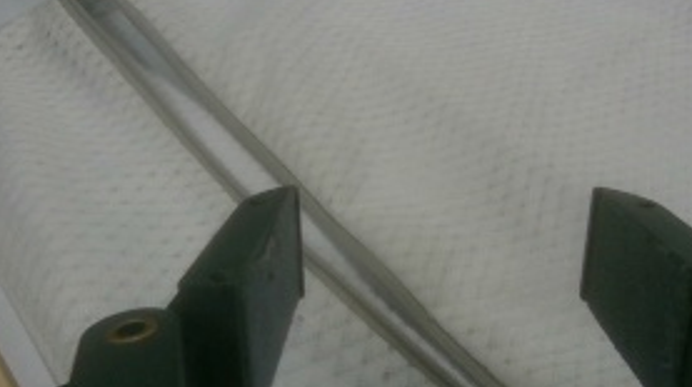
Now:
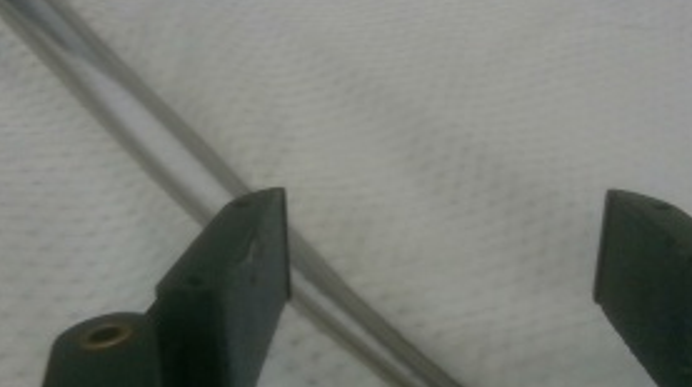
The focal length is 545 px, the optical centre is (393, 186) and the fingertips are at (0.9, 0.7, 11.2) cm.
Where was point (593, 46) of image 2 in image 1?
[670, 75]
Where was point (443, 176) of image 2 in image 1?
[524, 206]
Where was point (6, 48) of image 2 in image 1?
[93, 67]
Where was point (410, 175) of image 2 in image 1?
[491, 203]
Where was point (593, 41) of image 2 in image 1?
[670, 69]
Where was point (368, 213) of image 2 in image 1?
[450, 241]
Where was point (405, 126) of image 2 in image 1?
[484, 153]
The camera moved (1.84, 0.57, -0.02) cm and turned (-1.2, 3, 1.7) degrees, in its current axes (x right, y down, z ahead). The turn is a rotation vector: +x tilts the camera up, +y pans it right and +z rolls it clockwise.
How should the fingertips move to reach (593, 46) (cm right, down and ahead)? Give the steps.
Match in image 1: (670, 75)
Lens distortion: small
Corrected for the turn = (670, 75) rotated by (1.2, -3, -1.7) degrees = (633, 58)
Shift in x = 633 − 593 = 40 px
Pixels from centre = 633 − 393 = 240 px
Depth = (focal length × move right − pixels from centre × move ahead) / shift = (545 × 1.84 − 240 × (-0.02)) / 40 = (1002.8 − (-4.8)) / 40 = 1007.6 / 40 = 25.2 cm
Right of the camera = (x − centre x) × depth / focal length = (593 − 393) × 25.2 / 545 = 9.2 cm
Down from the camera = (y − centre y) × depth / focal length = (46 − 186) × 25.2 / 545 = -6.5 cm
From the fingertips = (right, down, depth) − fingertips = (9.2, -6.5, 25.2) − (0.9, 0.7, 11.2) = (8.3, -7.2, 14.0) cm
Would closing now pinch that exact spot? no
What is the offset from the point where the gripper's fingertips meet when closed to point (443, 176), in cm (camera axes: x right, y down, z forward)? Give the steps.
Match in image 1: (524, 206)
Lens distortion: small
Corrected for the turn = (524, 206) rotated by (1.2, -3, -1.7) degrees = (494, 191)
Shift in x = 494 − 443 = 51 px
Pixels from centre = 494 − 393 = 101 px
Depth = (focal length × move right − pixels from centre × move ahead) / shift = (545 × 1.84 − 101 × (-0.02)) / 51 = (1002.8 − (-2.02)) / 51 = 1004.82 / 51 = 19.7 cm
Right of the camera = (x − centre x) × depth / focal length = (443 − 393) × 19.7 / 545 = 1.8 cm
Down from the camera = (y − centre y) × depth / focal length = (176 − 186) × 19.7 / 545 = -0.4 cm
From the fingertips = (right, down, depth) − fingertips = (1.8, -0.4, 19.7) − (0.9, 0.7, 11.2) = (0.9, -1.1, 8.5) cm
Would closing now pinch that exact spot? no
